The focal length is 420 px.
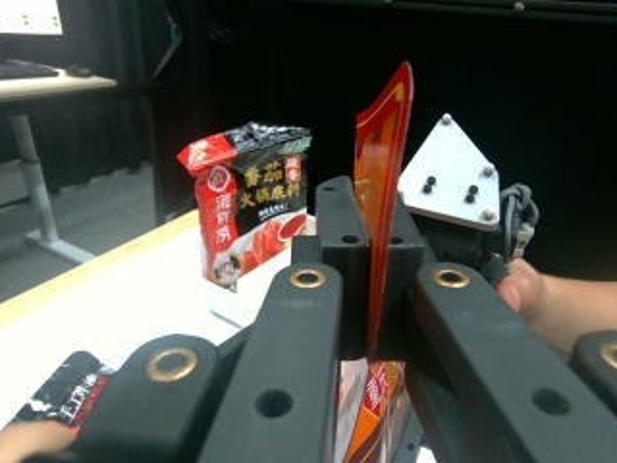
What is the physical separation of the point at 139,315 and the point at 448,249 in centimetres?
38.9

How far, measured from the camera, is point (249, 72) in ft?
4.17

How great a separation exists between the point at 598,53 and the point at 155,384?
974mm

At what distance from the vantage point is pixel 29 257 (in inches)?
70.84

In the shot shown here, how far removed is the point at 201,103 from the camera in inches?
54.87

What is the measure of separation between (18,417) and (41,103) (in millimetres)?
1086

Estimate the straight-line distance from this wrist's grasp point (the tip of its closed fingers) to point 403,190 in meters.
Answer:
0.12

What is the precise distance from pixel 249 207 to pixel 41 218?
65.71 inches

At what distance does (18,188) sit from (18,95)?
2.510 ft

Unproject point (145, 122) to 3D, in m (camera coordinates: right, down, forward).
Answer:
(-1.038, -0.697, 2.714)

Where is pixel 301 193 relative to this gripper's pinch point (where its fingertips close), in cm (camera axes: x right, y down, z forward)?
(-1.7, -4.1, 40.0)

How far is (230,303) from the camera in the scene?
456 millimetres

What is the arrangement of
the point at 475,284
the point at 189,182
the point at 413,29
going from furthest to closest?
the point at 189,182, the point at 413,29, the point at 475,284

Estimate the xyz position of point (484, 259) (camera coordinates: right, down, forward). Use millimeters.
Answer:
(101, 16, 235)

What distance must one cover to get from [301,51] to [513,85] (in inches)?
21.53

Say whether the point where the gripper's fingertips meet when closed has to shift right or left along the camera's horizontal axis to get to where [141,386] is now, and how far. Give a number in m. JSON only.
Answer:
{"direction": "left", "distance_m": 0.031}

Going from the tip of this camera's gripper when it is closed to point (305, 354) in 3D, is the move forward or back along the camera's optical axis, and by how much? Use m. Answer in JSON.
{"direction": "back", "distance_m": 0.049}

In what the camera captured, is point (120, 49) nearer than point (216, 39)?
No

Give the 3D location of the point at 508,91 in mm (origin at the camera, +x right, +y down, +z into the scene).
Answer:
(415, -290, 849)

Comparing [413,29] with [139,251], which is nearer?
[139,251]

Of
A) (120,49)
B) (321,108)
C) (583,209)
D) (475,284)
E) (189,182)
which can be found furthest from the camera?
(120,49)

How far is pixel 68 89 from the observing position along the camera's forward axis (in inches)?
48.24

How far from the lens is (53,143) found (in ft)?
7.48

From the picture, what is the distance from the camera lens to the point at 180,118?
153.0 centimetres

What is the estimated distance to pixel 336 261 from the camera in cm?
8.8

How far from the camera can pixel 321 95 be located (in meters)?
1.11

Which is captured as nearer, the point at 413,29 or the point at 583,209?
the point at 583,209
